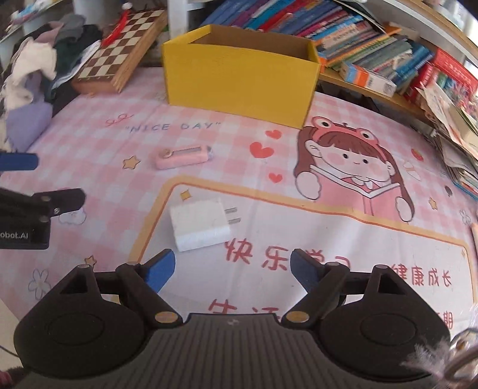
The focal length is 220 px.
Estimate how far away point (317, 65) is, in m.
0.248
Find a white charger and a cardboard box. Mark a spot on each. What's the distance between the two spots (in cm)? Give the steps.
White charger: pixel (201, 223), depth ≈ 19.9 cm
Cardboard box: pixel (264, 76), depth ≈ 28.2 cm
Difference across the image ≈ 21.1 cm
Depth difference = 28.2 − 19.9 = 8.3 cm
Total distance = √(difference across the image² + depth difference²) = √(21.1² + 8.3²) = 22.7 cm
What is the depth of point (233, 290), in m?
0.190
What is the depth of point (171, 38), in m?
0.420
